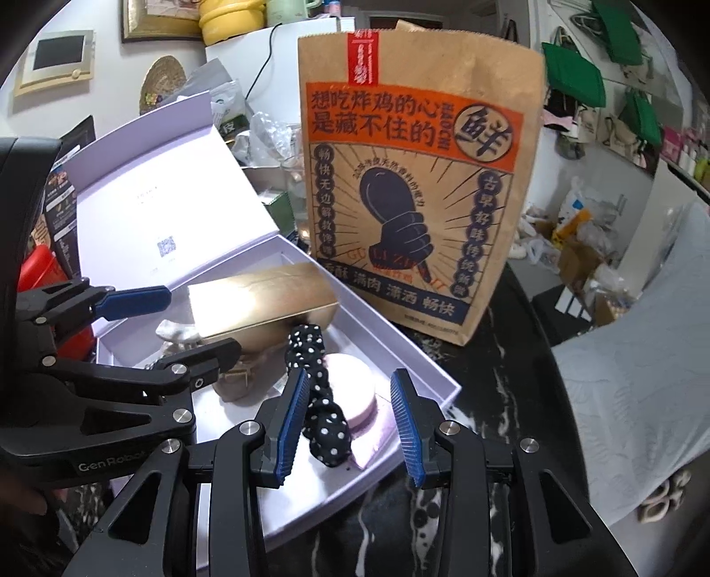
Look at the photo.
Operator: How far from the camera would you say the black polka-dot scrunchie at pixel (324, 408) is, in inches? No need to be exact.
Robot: 5 inches
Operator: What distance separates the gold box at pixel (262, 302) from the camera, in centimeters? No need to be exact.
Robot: 18 centimeters
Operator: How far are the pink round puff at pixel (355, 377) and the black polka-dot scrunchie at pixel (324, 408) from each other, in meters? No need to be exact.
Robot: 0.04 meters
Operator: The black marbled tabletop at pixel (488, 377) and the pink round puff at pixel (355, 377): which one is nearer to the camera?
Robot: the pink round puff
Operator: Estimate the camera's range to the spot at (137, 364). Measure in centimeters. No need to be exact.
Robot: 22 centimeters
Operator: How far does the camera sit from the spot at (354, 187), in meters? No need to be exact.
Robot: 0.18 meters
